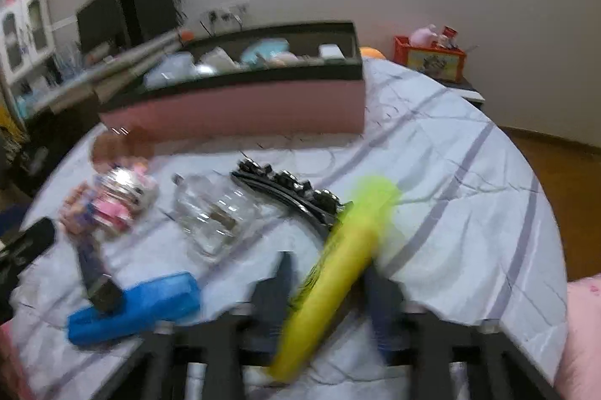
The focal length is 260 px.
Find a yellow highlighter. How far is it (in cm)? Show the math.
Position in the image: (352, 241)
Opposite edges: (312, 268), (349, 290)
Size in the image = √((349 - 312)² + (290 - 268)²) = 43 px
True size ≈ 1.7 cm
Distance from the camera = focal length × true size / size in the image = 260 × 1.7 / 43 = 10.3 cm
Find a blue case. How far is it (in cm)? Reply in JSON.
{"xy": [172, 297], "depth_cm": 10.0}
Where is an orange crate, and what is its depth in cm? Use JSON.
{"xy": [444, 64], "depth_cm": 98.8}
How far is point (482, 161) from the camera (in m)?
0.170
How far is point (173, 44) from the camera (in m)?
0.972
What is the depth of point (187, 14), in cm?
101.1
